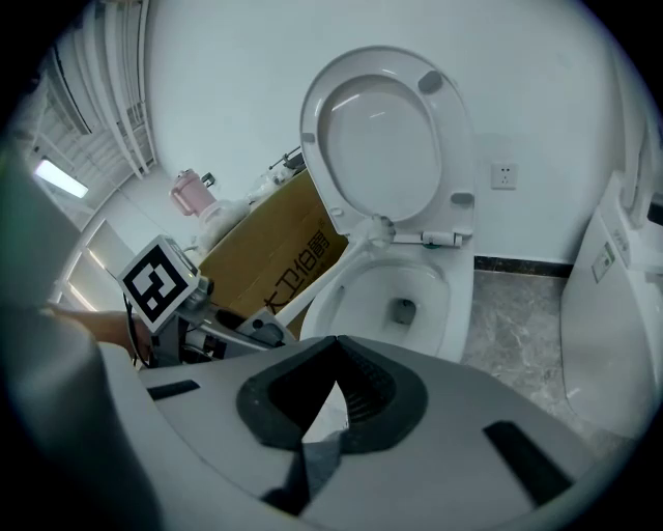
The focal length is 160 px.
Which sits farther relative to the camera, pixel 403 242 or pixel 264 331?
pixel 403 242

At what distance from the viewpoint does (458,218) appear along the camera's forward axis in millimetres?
252

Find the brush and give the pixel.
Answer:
[324,279]

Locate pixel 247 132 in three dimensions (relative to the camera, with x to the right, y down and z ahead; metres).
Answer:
(-0.479, -0.713, 0.650)

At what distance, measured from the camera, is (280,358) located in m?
0.073

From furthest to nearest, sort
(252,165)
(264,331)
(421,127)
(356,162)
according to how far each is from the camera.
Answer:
(252,165) > (356,162) > (421,127) > (264,331)

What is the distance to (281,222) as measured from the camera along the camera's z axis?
1.444ft

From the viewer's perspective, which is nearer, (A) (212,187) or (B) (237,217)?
(B) (237,217)

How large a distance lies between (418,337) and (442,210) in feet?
1.031

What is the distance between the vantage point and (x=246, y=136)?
0.673 metres

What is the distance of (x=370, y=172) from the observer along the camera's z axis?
1.009 feet

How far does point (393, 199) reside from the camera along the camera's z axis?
1.047 feet

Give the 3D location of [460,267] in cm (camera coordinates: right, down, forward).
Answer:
(26.8, 1.2, 27.7)

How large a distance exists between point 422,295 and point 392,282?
9.9cm

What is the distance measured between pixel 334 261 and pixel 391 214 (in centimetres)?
31.9

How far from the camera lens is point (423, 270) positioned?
373 millimetres

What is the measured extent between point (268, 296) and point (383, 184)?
0.417 m

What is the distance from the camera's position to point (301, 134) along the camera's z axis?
30.4 cm
